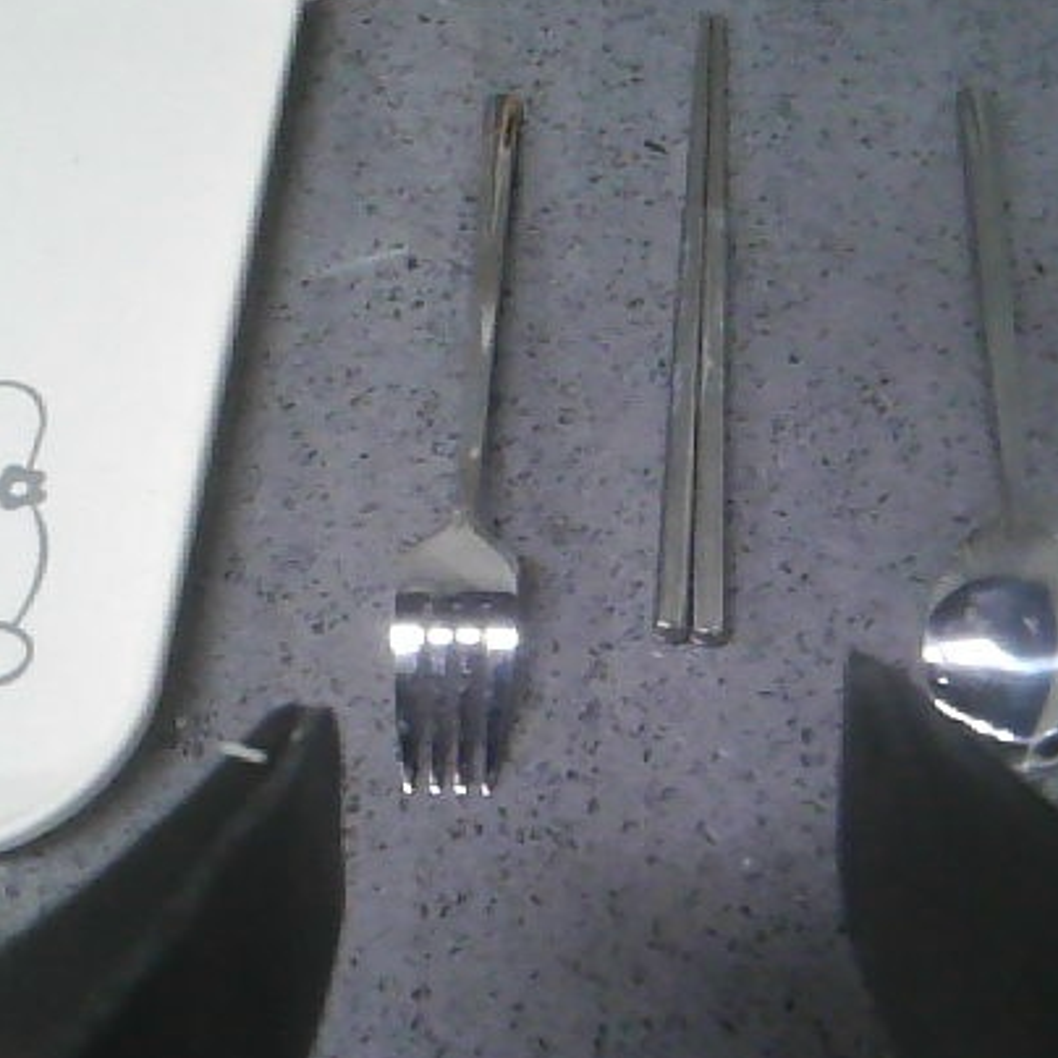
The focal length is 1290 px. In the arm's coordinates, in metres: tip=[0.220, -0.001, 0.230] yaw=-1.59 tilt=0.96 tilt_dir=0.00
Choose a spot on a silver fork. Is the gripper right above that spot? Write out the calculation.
Silver fork: at (456, 601)
Going straight down, the gripper lands at: (633, 1044)
Error right in the picture ~ -0.033 m
Error up in the picture ~ 0.080 m
Picture right, in the arm's axes = (cos(yaw), sin(yaw)) = (cos(-1.59), sin(-1.59)) = (-0.019, -1.000)
Picture up, in the arm's axes = (-sin(yaw), cos(yaw)) = (1.000, -0.019)
Move = error right * picture right + error up * picture up = -0.033 * (-0.019, -1.000) + 0.080 * (1.000, -0.019) = (0.081, 0.031) m
Goal = tip + move = (0.220, -0.001) + (0.081, 0.031) = (0.301, 0.030) m
Length of the move = sqrt(0.081**2 + 0.031**2) = 0.087 m
Lined up (within 0.02 m)? 0.087 >= 0.02, so no
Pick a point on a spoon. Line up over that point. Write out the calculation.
Spoon: at (1014, 650)
Going straight down, the gripper lands at: (633, 1044)
Error right in the picture ~ 0.078 m
Error up in the picture ~ 0.070 m
Picture right, in the arm's axes = (cos(yaw), sin(yaw)) = (cos(-1.59), sin(-1.59)) = (-0.019, -1.000)
Picture up, in the arm's axes = (-sin(yaw), cos(yaw)) = (1.000, -0.019)
Move = error right * picture right + error up * picture up = 0.078 * (-0.019, -1.000) + 0.070 * (1.000, -0.019) = (0.069, -0.079) m
Goal = tip + move = (0.220, -0.001) + (0.069, -0.079) = (0.289, -0.080) m
Length of the move = sqrt(0.069**2 + (-0.079)**2) = 0.105 m
Lined up to begin with (within 0.02 m)? 0.105 >= 0.02, so no
